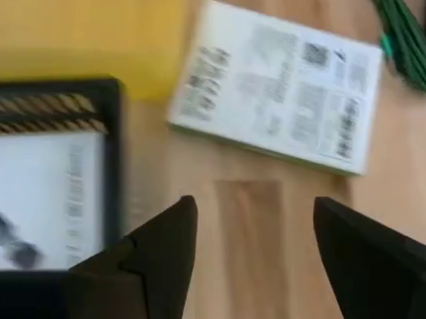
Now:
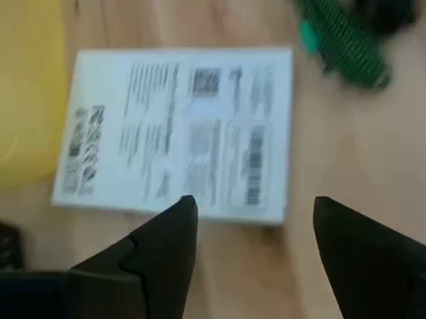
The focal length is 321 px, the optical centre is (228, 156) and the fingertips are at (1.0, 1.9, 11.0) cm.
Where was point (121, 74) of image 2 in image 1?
[245, 29]
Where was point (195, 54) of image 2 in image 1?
[309, 31]
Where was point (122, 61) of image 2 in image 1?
[246, 19]
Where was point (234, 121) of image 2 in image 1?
[336, 91]
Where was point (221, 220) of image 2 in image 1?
[314, 164]
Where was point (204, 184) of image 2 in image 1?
[307, 132]
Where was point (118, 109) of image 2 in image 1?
[239, 57]
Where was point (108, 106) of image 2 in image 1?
[230, 52]
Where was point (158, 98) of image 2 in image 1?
[276, 57]
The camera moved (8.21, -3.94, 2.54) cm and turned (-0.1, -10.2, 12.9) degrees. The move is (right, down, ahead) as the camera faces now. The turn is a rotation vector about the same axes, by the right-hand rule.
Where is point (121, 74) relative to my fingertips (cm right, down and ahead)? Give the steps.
In image 1: (245, 29)
Lens distortion: small
Corrected for the turn = (245, 29) rotated by (0.1, 10.2, -12.9) degrees = (273, 19)
Shift in x = 273 - 121 = 152 px
Pixels from centre = 273 - 228 = 45 px
Depth = (focal length × move right - pixels from centre × move ahead) / shift = (321 × 8.21 - 45 × 2.54) / 152 = (2635.41 - 114.3) / 152 = 2521.11 / 152 = 16.6 cm
Right of the camera = (x - centre x) × depth / focal length = (121 - 228) × 16.6 / 321 = -5.5 cm
Down from the camera = (y - centre y) × depth / focal length = (74 - 156) × 16.6 / 321 = -4.2 cm
Offset = (right, down, depth) - fingertips = (-5.5, -4.2, 16.6) - (1.0, 1.9, 11.0) = (-6.5, -6.1, 5.6) cm
Is that point where the fingertips would close? no
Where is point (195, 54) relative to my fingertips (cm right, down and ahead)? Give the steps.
In image 1: (309, 31)
Lens distortion: small
Corrected for the turn = (309, 31) rotated by (0.1, 10.2, -12.9) degrees = (340, 1)
Shift in x = 340 - 195 = 145 px
Pixels from centre = 340 - 228 = 112 px
Depth = (focal length × move right - pixels from centre × move ahead) / shift = (321 × 8.21 - 112 × 2.54) / 145 = (2635.41 - 284.48) / 145 = 2350.93 / 145 = 16.2 cm
Right of the camera = (x - centre x) × depth / focal length = (195 - 228) × 16.2 / 321 = -1.7 cm
Down from the camera = (y - centre y) × depth / focal length = (54 - 156) × 16.2 / 321 = -5.1 cm
Offset = (right, down, depth) - fingertips = (-1.7, -5.1, 16.2) - (1.0, 1.9, 11.0) = (-2.7, -7.0, 5.2) cm
Is that point where the fingertips would close? no
